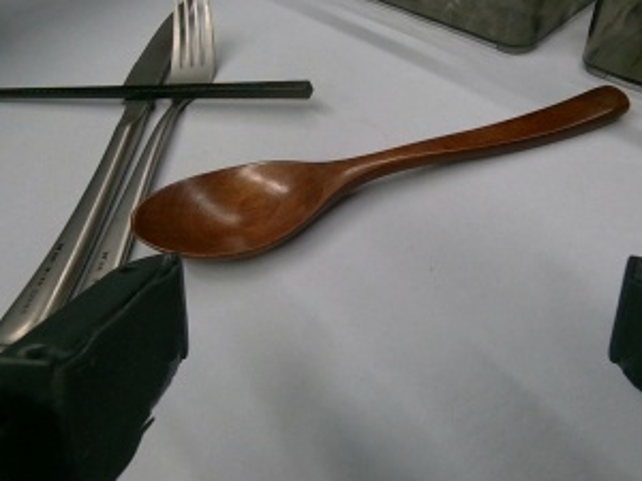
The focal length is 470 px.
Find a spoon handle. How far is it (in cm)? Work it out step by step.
Pixel: (598, 105)
Edges: (345, 180), (627, 99)
Apparent span = √((627 − 345)² + (180 − 99)²) = 293 px
Real span ≈ 10.8 cm
Depth = focal length × real span / apparent span = 470 × 10.8 / 293 = 17.3 cm
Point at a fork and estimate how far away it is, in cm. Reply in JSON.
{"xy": [191, 48], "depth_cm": 25.0}
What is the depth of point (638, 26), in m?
0.17
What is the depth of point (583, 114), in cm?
16.9
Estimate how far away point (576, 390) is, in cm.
11.6
